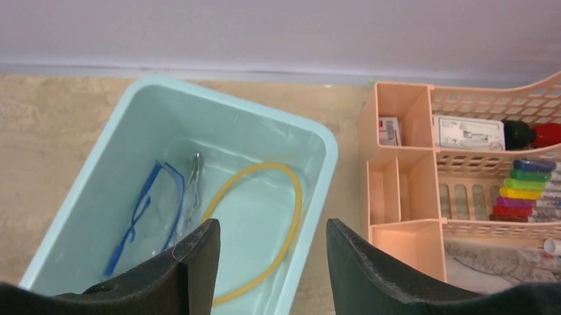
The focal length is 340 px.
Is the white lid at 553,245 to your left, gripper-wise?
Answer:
Nope
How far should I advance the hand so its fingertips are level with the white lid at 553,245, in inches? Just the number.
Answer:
4.7
